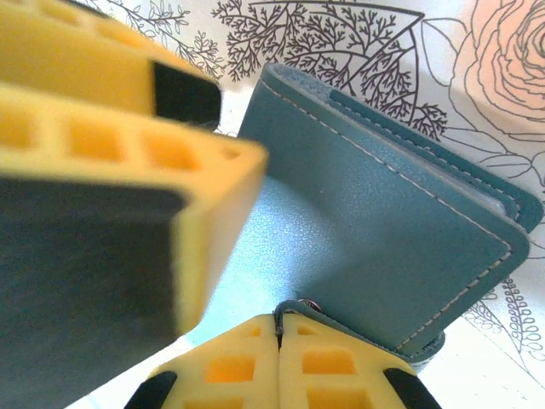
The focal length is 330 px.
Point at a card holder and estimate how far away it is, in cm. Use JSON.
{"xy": [400, 230], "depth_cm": 7.0}
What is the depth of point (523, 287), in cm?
8.1
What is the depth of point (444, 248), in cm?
6.7
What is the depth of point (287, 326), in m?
0.08
